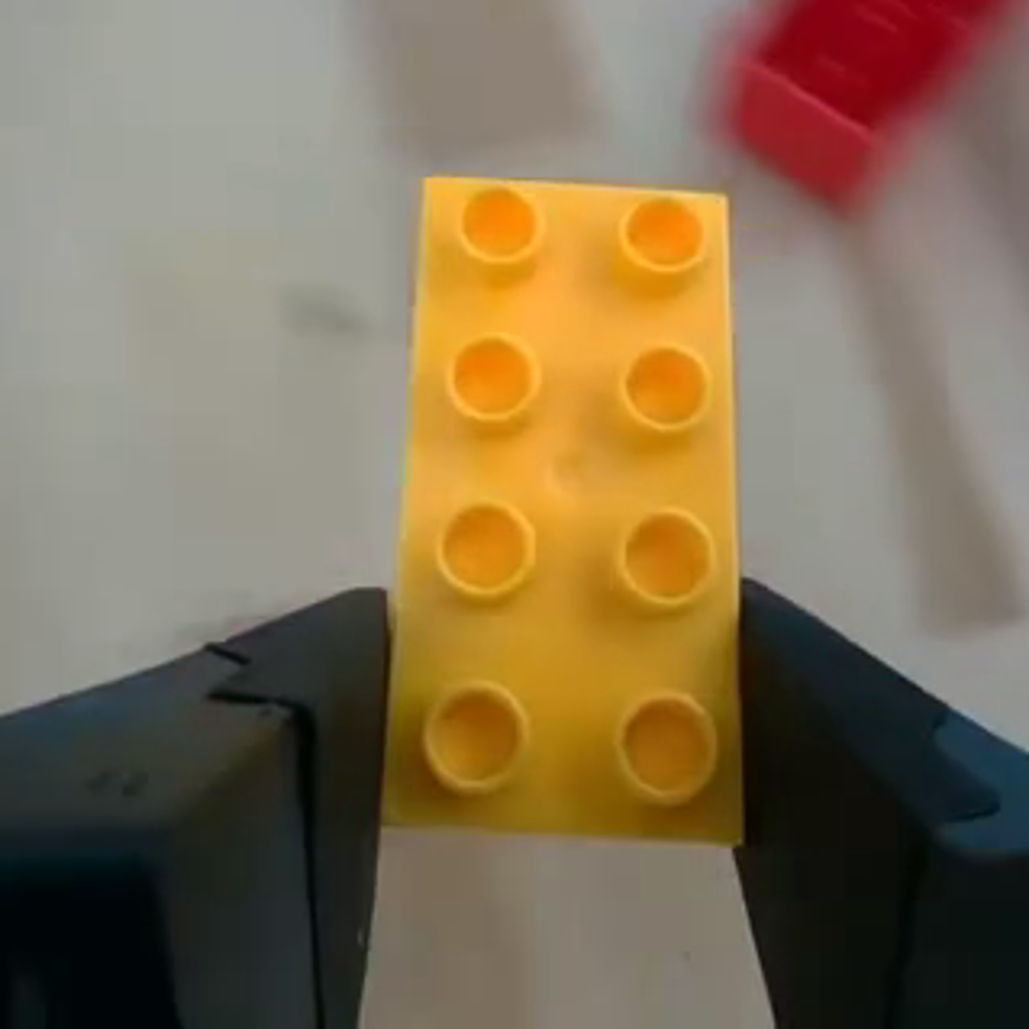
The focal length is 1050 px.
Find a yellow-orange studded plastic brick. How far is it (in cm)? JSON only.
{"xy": [566, 701], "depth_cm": 9.1}
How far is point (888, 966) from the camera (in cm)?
6.6
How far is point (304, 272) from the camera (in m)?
0.181
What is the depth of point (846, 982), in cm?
7.1
